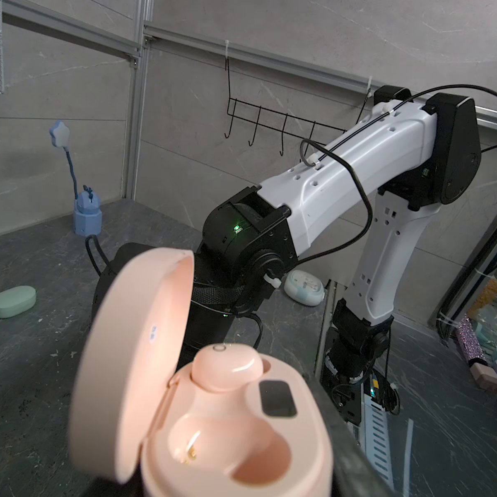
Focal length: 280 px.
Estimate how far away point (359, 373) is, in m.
0.50
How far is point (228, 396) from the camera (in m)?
0.08
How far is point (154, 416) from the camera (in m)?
0.07
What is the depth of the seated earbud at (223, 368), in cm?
8.2
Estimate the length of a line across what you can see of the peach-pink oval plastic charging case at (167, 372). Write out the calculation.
Actual size ≈ 5.9 cm
Opposite edges: (78, 372), (297, 372)
Apparent size = 297 - 78 = 219 px
